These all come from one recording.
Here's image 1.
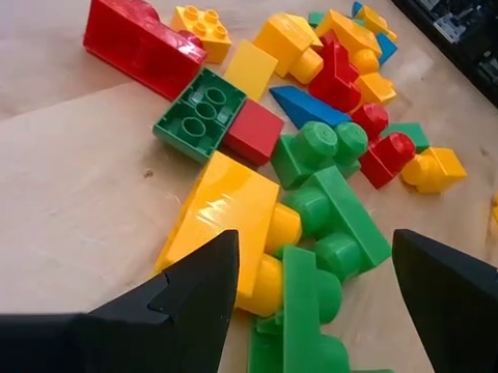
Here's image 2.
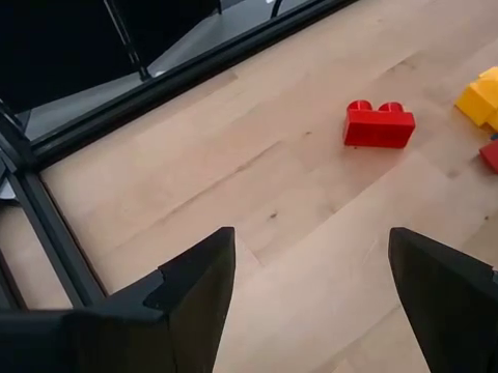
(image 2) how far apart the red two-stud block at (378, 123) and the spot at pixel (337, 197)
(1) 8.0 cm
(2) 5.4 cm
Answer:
1
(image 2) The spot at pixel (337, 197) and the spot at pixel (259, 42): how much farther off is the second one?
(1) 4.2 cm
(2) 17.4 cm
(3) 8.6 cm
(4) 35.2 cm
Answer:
3
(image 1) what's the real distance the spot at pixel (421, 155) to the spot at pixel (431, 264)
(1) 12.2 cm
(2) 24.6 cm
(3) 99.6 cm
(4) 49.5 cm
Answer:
2
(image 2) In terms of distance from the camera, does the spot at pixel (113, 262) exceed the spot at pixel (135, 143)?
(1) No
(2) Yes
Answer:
1
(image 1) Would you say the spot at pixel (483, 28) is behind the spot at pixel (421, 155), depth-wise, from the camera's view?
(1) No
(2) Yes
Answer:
2
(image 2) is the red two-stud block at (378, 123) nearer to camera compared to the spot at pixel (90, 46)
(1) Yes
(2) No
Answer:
1
